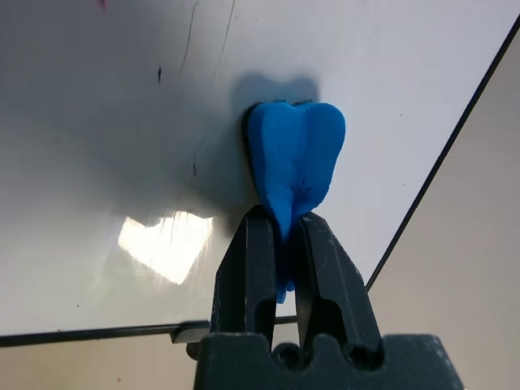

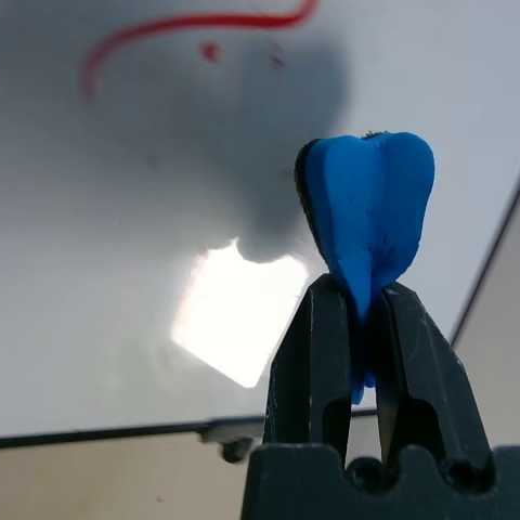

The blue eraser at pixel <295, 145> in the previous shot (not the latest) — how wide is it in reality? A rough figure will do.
3 centimetres.

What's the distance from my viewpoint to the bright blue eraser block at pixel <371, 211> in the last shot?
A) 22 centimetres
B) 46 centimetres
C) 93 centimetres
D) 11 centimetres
D) 11 centimetres

